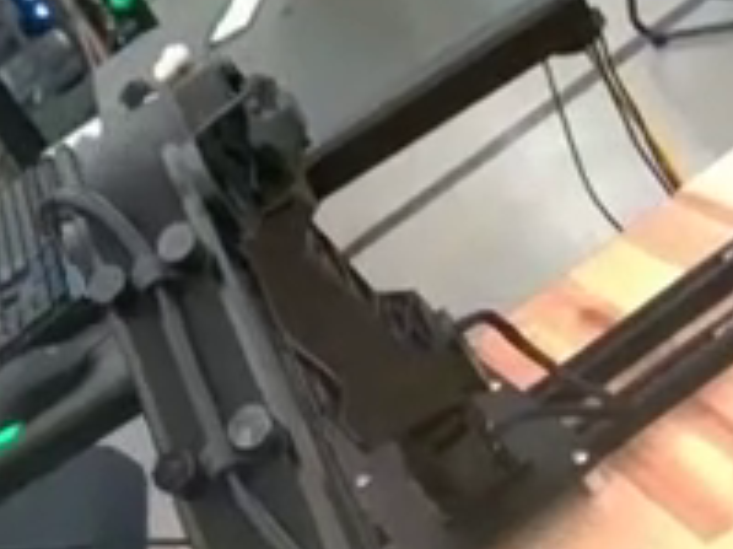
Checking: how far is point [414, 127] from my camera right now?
about 98.9 centimeters
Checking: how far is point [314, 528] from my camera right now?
about 29.7 centimeters
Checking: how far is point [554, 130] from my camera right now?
about 308.3 centimeters
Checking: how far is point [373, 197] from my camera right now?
about 327.9 centimeters
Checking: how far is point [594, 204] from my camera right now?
about 270.0 centimeters
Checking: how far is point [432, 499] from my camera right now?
about 73.3 centimeters
